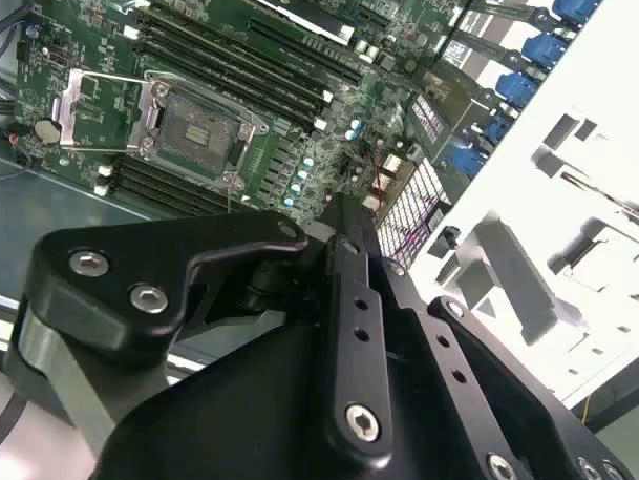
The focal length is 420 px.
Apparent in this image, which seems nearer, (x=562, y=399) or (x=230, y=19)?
(x=230, y=19)

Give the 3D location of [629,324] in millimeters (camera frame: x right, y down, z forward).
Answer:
(347, 94, 462)

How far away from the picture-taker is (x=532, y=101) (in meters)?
0.176

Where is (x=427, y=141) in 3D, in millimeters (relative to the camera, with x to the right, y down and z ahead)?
(67, -61, 256)

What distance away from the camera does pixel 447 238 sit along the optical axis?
0.213 m

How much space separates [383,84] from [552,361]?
0.396m

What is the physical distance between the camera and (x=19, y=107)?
1.102 ft

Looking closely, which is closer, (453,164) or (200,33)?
(453,164)

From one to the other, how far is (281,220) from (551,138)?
0.938 ft

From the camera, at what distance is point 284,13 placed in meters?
0.231

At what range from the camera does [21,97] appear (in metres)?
0.331

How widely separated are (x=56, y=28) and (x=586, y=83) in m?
0.346

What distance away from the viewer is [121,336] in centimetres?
6.6

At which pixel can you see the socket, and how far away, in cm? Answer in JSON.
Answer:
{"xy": [200, 130], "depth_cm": 33.9}

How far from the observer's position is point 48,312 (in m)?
0.069

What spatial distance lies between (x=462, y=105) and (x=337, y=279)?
167 mm

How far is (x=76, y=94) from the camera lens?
0.282 meters

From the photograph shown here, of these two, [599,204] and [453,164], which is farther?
[599,204]
